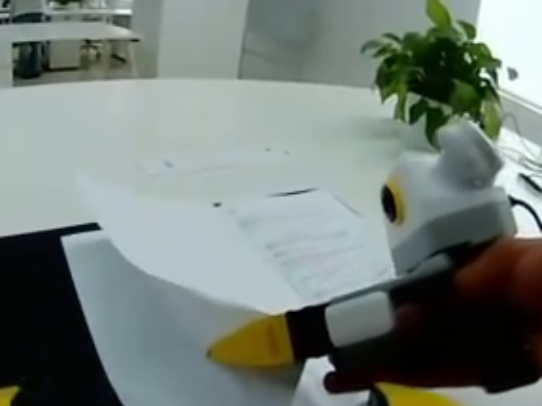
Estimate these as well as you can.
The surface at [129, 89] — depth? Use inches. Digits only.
37.9
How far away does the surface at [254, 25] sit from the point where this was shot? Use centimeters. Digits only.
360.9
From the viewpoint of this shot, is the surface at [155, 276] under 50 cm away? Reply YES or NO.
YES
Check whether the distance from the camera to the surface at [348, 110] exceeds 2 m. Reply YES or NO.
NO
